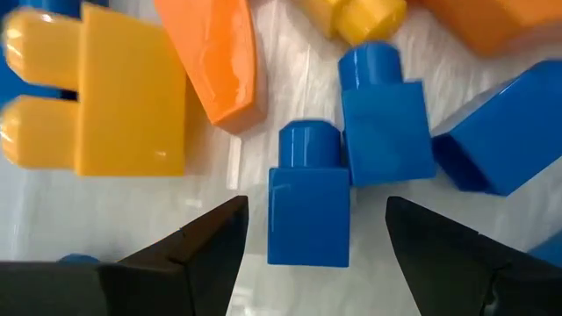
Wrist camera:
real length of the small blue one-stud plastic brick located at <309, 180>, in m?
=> 0.057 m
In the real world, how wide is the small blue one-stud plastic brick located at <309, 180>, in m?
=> 0.031 m
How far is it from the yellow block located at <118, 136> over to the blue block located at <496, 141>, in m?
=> 0.142 m
